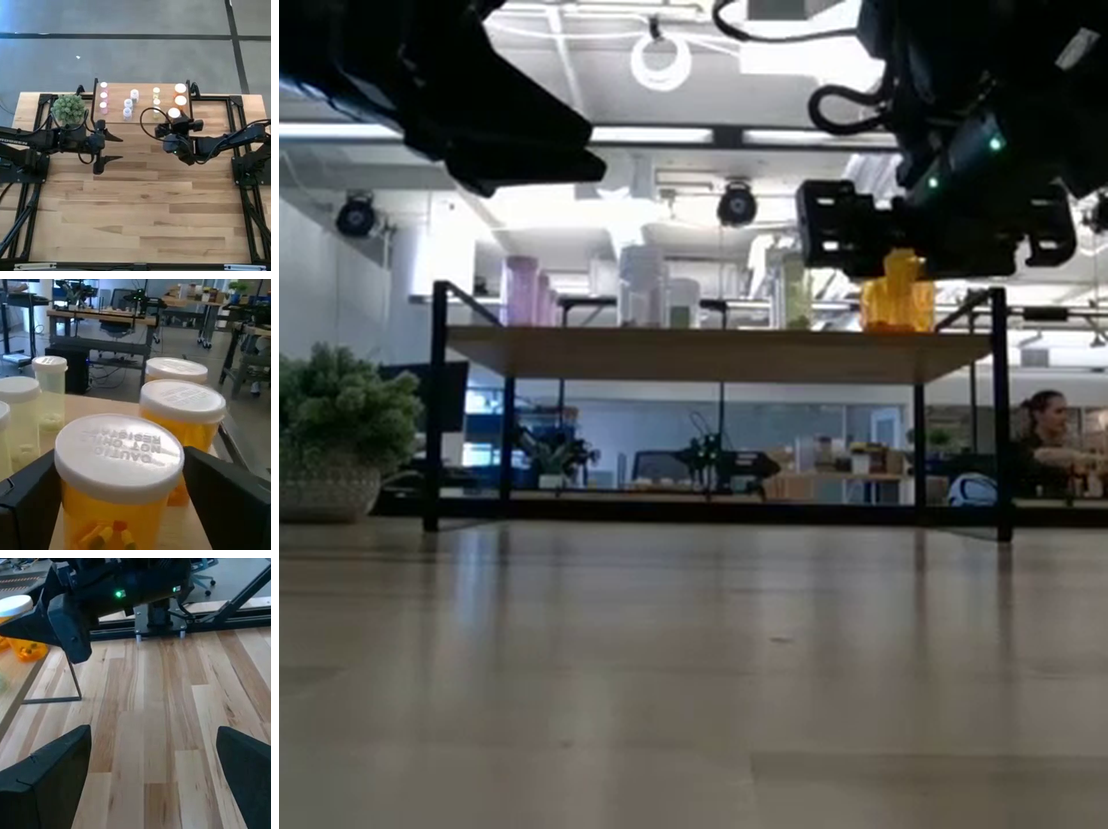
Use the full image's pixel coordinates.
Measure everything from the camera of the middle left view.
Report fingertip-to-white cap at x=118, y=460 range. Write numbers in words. Three centimetres.
